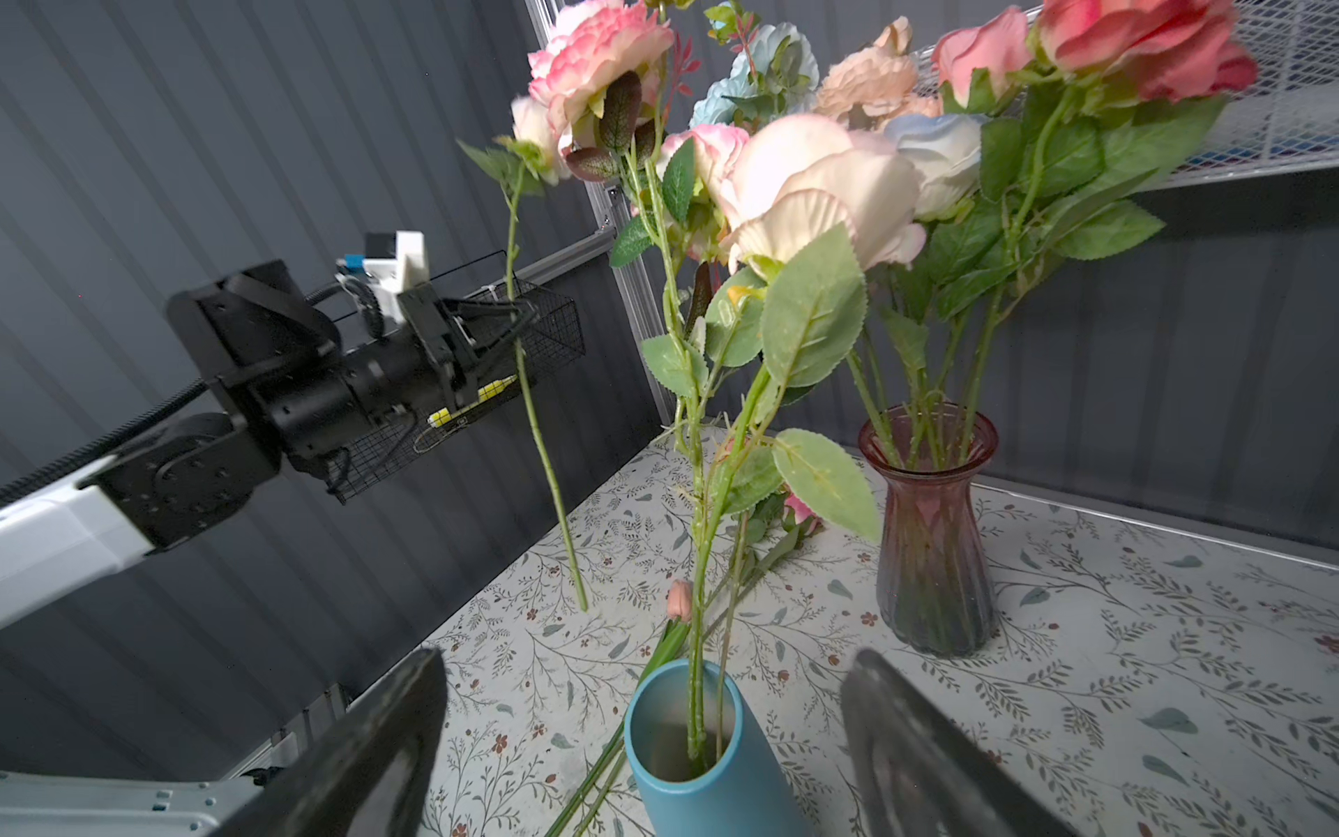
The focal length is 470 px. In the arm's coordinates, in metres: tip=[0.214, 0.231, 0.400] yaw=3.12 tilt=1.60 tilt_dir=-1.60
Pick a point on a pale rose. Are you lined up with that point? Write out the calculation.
Pale rose: at (816, 176)
Spot straight below the gripper: below the image
Gap right in the image ≈ 0.081 m
Gap up in the image ≈ 0.121 m
Image right, in the arm's axes = (cos(yaw), sin(yaw)) = (cos(3.12), sin(3.12)) = (-1.000, 0.022)
Image up, in the arm's axes = (-sin(yaw), cos(yaw)) = (-0.022, -1.000)
Move = gap right × image right + gap up × image up = 0.081 × (-1.000, 0.022) + 0.121 × (-0.022, -1.000) = (-0.084, -0.119) m
New position = tip + move = (0.214, 0.231) + (-0.084, -0.119) = (0.130, 0.112) m
Length of the move = √((-0.084)² + (-0.119)²) = 0.146 m
Lined up (within 0.02 m)? 0.146 ≥ 0.02, so no
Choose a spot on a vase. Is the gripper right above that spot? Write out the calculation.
Vase: at (936, 600)
Spot straight below the gripper: below the image
Gap right in the image ≈ 0.170 m
Gap up in the image ≈ 0.246 m
Image right, in the arm's axes = (cos(yaw), sin(yaw)) = (cos(3.12), sin(3.12)) = (-1.000, 0.022)
Image up, in the arm's axes = (-sin(yaw), cos(yaw)) = (-0.022, -1.000)
Move = gap right × image right + gap up × image up = 0.170 × (-1.000, 0.022) + 0.246 × (-0.022, -1.000) = (-0.175, -0.242) m
New position = tip + move = (0.214, 0.231) + (-0.175, -0.242) = (0.039, -0.011) m
Length of the move = √((-0.175)² + (-0.242)²) = 0.299 m
Lined up (within 0.02 m)? 0.299 ≥ 0.02, so no
